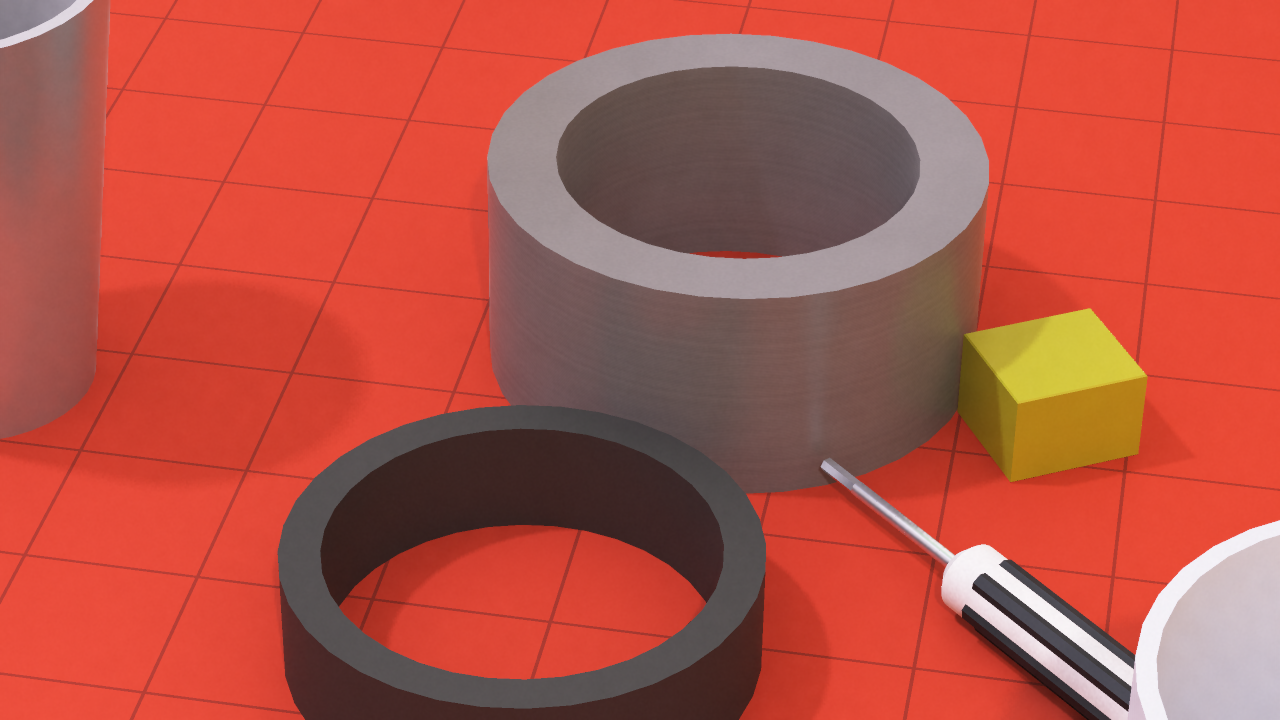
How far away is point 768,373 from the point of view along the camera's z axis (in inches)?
26.90

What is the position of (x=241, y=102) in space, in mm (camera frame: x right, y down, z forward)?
(-96, -62, 824)

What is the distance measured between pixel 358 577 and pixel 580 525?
0.047 metres

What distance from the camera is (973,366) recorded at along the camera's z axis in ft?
2.332

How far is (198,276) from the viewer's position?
0.763 m

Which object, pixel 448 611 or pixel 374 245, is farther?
pixel 374 245

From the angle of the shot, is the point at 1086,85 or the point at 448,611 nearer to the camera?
the point at 448,611

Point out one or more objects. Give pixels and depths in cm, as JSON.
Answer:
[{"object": "block", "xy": [1051, 394], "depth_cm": 69.5}]

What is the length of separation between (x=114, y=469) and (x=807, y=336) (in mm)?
146

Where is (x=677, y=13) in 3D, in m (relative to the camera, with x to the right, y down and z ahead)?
(0.009, -0.087, 0.863)

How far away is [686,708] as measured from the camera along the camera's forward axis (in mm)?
624

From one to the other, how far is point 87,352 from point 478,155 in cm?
12.6

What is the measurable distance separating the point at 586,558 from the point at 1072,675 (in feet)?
0.338

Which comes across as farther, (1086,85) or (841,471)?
(1086,85)

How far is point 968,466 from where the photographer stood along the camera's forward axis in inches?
27.91

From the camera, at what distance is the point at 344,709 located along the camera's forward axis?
2.051 ft

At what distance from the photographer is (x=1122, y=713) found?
2.063ft

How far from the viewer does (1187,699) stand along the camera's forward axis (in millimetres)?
521
